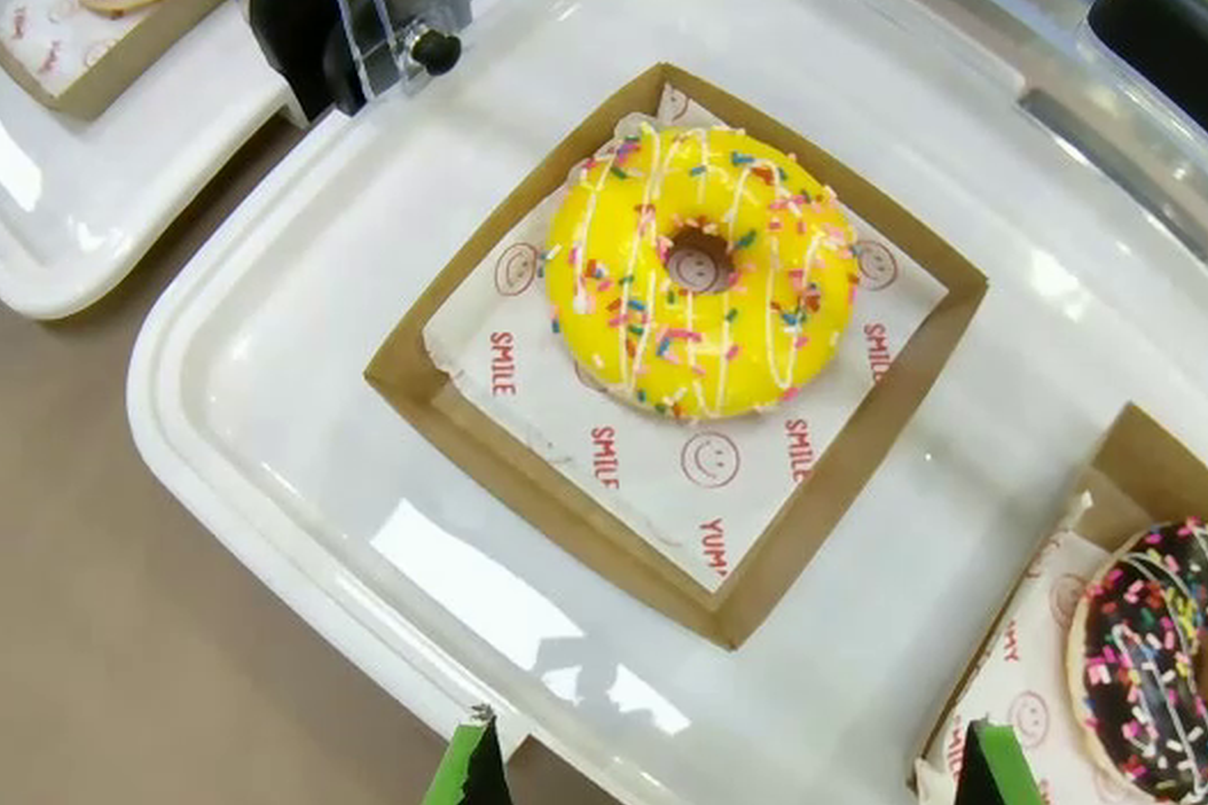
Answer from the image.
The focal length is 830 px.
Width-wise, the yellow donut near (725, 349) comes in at 9.1 cm.
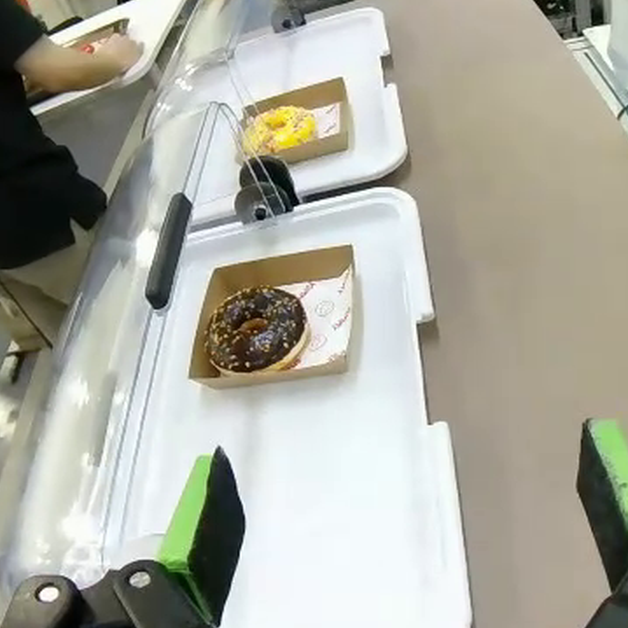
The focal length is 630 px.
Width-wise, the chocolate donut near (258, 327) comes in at 8.9 cm.
